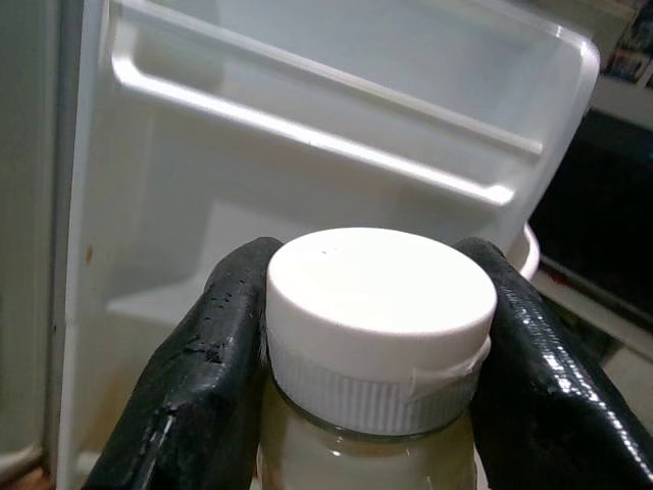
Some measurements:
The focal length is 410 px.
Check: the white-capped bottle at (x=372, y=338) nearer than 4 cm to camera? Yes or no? no
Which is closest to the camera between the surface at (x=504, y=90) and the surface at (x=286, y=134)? the surface at (x=286, y=134)
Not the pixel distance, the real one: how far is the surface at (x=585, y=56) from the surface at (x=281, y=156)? about 23.7 cm
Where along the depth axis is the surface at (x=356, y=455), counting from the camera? about 6.2 cm
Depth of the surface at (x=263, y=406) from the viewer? about 6.8 cm
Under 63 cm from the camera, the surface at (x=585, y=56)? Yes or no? yes
